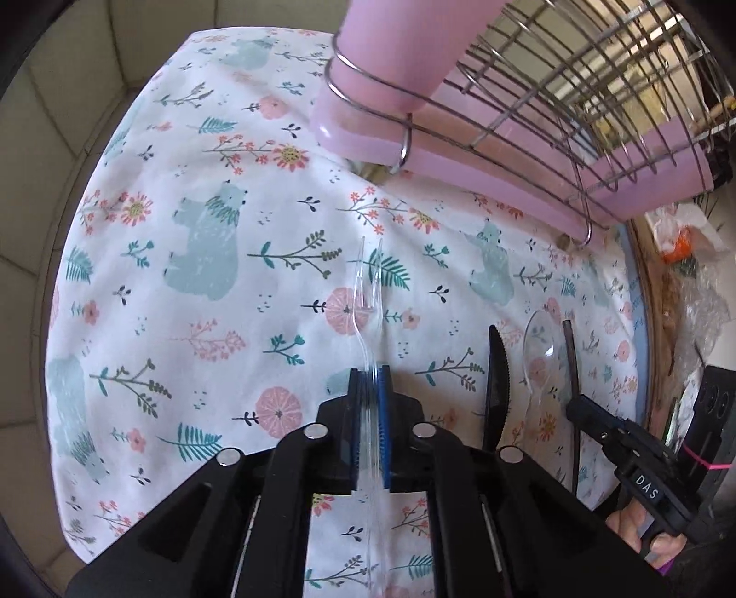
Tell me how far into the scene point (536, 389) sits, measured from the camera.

The depth is 16.4 cm.

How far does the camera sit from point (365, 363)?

Point (365, 363) sits about 13.1 cm away.

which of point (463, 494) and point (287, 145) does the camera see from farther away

Farther: point (287, 145)

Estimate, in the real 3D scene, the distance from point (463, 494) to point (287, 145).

17.7 cm or so.

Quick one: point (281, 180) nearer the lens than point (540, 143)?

Yes

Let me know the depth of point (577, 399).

Roughly 16.1 cm from the viewpoint.

